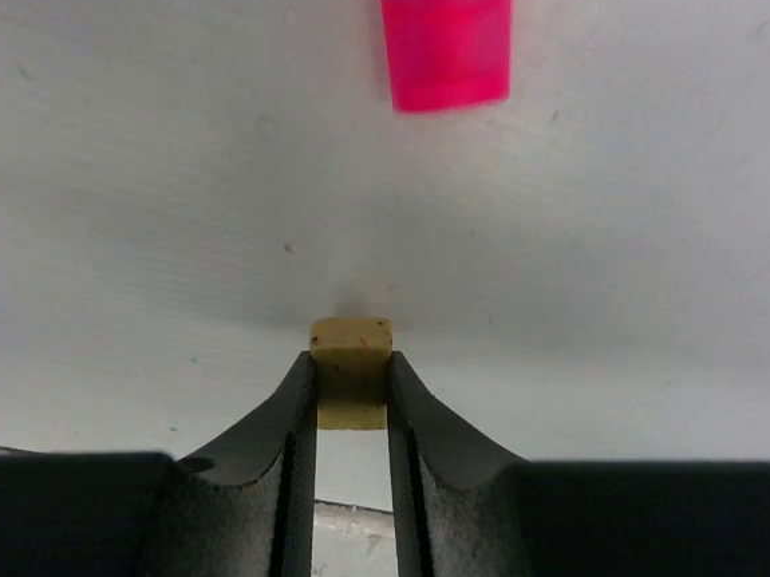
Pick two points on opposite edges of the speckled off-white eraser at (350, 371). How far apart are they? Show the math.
Actual size: about 3.1 cm
Endpoints: (350, 317), (350, 429)
Apparent size = 429 - 317 = 112 px
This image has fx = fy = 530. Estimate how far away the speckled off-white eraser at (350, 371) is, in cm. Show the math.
Distance from the camera = focal length * actual size / apparent size = 530 * 3.1 / 112 = 14.7 cm
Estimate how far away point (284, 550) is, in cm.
8.5
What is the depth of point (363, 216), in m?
0.139
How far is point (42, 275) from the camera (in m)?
0.149
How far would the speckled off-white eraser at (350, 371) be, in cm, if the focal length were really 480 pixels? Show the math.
Distance from the camera = focal length * actual size / apparent size = 480 * 3.1 / 112 = 13.3 cm
